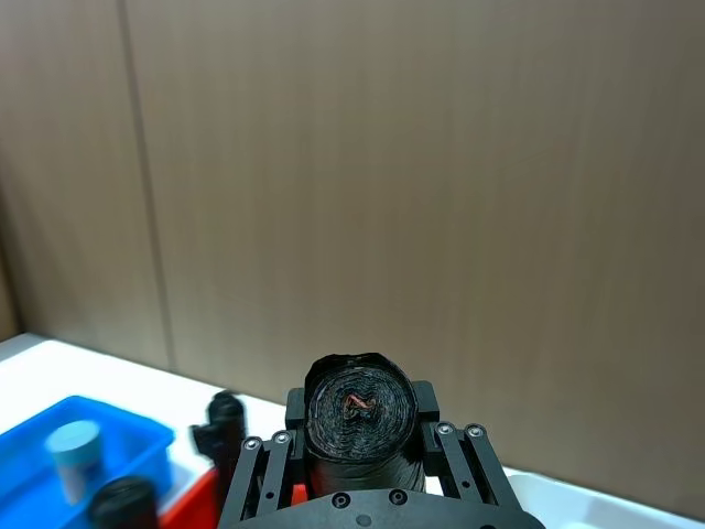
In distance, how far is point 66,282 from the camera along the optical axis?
773mm

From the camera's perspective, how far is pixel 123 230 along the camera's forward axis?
68.0 centimetres

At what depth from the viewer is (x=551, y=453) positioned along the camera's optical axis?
0.518 meters

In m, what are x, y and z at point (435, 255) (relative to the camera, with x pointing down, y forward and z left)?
(-0.012, 0.500, -0.098)

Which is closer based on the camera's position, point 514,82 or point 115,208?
point 514,82

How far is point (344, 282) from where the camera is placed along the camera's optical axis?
21.92 inches

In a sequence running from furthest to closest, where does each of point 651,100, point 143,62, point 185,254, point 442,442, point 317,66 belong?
point 185,254 → point 143,62 → point 317,66 → point 651,100 → point 442,442

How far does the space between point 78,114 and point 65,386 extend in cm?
43.0

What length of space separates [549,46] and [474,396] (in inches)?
15.34

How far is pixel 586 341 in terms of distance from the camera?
463mm

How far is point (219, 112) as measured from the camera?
21.82 inches

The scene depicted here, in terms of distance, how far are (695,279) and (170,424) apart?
2.154ft

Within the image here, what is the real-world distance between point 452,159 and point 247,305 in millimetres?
353

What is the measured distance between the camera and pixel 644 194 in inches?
15.88

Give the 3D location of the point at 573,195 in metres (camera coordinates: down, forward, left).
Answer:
(-0.069, 0.427, -0.221)

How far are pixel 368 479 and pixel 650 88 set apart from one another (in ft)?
1.376

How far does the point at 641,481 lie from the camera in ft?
1.592

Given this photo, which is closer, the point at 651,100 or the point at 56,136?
the point at 651,100

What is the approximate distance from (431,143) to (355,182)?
0.099 m

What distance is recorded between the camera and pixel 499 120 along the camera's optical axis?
432 mm

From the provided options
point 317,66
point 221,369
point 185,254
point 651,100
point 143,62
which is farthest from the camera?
point 221,369

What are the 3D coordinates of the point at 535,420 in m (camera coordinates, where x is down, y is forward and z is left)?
(0.185, 0.513, -0.221)

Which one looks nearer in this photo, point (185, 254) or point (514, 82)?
point (514, 82)
